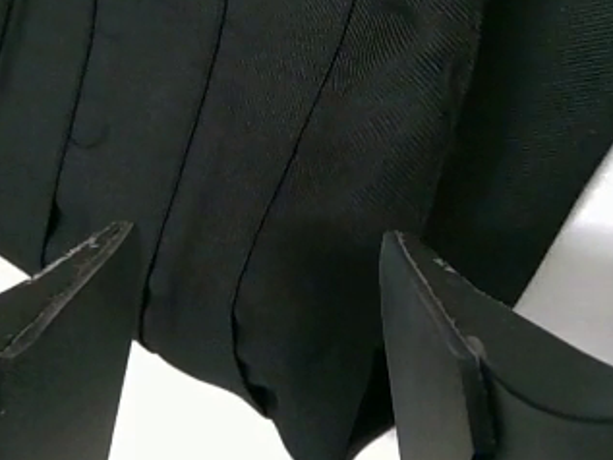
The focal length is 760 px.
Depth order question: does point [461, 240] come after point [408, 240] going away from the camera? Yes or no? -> Yes.
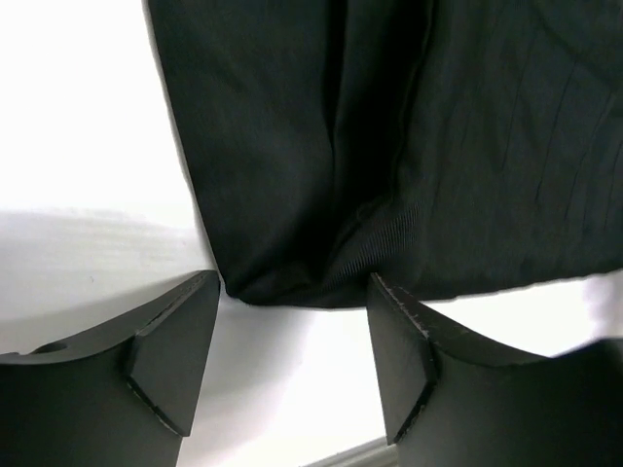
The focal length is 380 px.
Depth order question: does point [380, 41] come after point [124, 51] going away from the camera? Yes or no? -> Yes.
